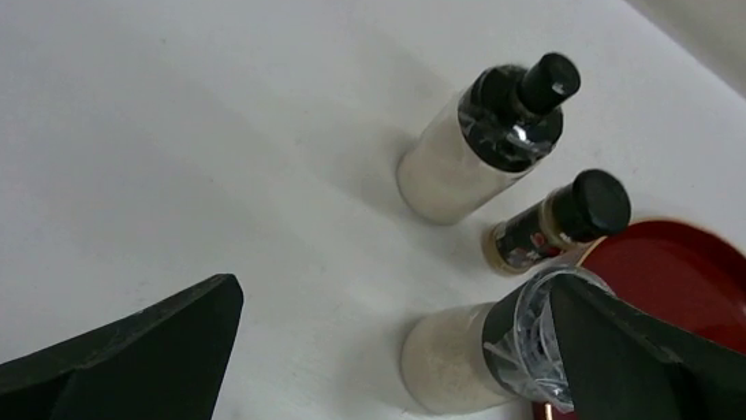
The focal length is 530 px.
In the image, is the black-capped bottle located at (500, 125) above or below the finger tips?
above

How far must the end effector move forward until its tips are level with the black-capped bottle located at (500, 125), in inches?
5.4 inches

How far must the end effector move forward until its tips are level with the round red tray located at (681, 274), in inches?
6.9 inches

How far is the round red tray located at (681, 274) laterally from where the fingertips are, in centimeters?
23.7 centimeters right

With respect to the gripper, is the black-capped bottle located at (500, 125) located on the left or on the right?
right

